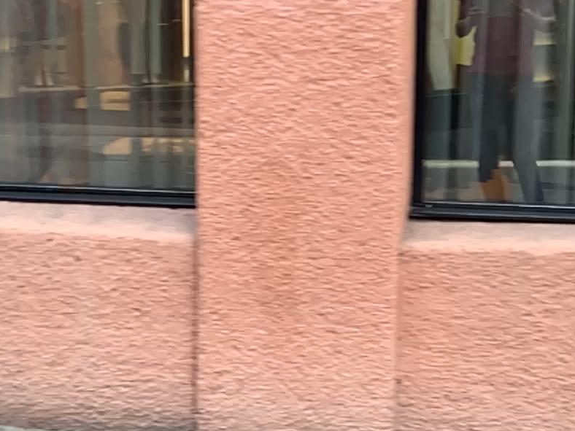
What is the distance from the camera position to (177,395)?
3.02m

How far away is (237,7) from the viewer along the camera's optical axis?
8.99ft

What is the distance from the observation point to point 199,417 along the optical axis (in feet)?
9.85

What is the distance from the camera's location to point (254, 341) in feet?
9.54

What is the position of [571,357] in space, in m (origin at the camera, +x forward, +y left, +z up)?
(2.83, -0.70, -0.35)

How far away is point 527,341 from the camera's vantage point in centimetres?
284

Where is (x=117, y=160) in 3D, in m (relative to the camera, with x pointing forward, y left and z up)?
(3.39, 0.49, 0.16)

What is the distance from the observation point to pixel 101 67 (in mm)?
3353

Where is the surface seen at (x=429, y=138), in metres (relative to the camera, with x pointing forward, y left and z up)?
(3.25, -0.40, 0.22)

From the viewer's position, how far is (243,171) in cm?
282

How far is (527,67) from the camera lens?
3.13 meters

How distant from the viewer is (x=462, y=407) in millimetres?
2894
